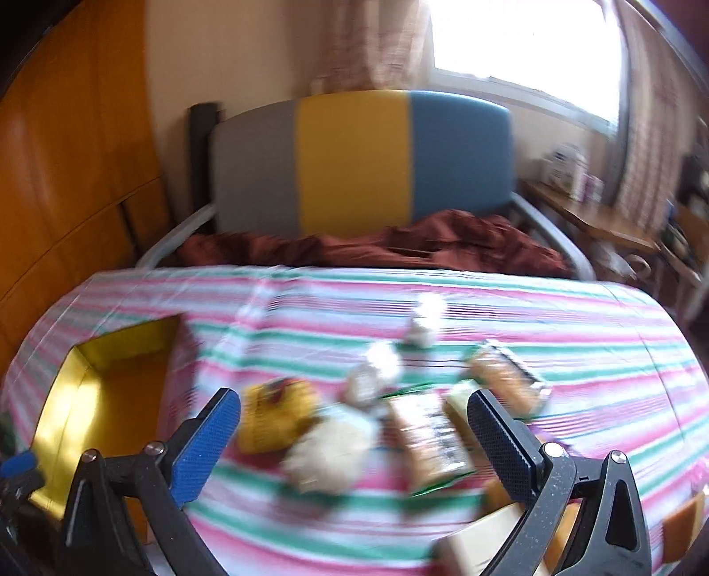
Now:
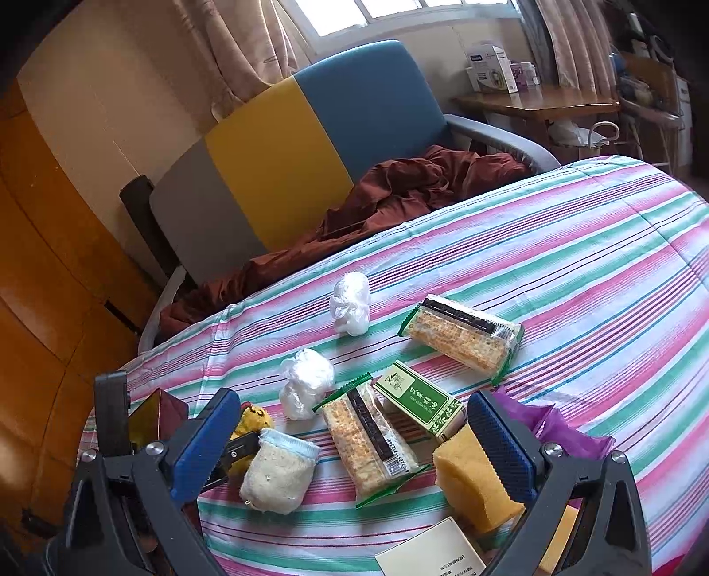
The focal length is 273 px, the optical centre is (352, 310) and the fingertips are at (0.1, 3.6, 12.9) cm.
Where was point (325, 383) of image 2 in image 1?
[388, 379]
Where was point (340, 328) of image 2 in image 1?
[409, 336]
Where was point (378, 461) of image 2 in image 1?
[443, 457]
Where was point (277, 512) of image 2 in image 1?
[329, 492]
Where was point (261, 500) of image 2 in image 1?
[329, 473]
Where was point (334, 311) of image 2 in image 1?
[411, 320]
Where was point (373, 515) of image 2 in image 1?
[417, 506]
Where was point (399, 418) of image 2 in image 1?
[459, 427]
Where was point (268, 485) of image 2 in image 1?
[342, 460]
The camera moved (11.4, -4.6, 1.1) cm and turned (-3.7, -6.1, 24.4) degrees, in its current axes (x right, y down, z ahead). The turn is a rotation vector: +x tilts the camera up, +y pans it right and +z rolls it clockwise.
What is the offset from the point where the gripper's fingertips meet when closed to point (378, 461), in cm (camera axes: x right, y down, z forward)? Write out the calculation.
Same point in image 1: (443, 457)
Lens distortion: too large to triangulate
Depth by eye ≈ 17.4 cm
Right of the camera ≈ 1.8 cm
Down from the camera ≈ 10.9 cm
From the fingertips = (right, down, depth) - fingertips = (1.8, 10.9, 17.4) - (0.1, 3.6, 12.9) = (1.7, 7.3, 4.5) cm
Would closing now pinch that exact spot? no
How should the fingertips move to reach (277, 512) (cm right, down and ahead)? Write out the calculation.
Same point in image 1: (329, 492)
Lens distortion: too large to triangulate
Depth by eye ≈ 17.3 cm
Right of the camera ≈ -6.2 cm
Down from the camera ≈ 16.7 cm
From the fingertips = (right, down, depth) - fingertips = (-6.2, 16.7, 17.3) - (0.1, 3.6, 12.9) = (-6.3, 13.1, 4.4) cm
Would closing now pinch that exact spot? no
